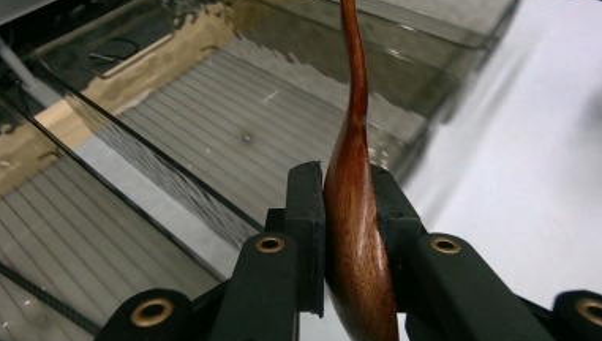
point (63, 236) vs point (372, 275) farther:
Point (63, 236)
point-to-point distance point (436, 269)–point (490, 109):
280 mm
range to point (130, 19):
291 mm
depth at point (139, 210):
248 mm
farther from lens, point (67, 117) or point (436, 269):
Point (67, 117)
d(point (139, 210), point (67, 117)):
116 mm
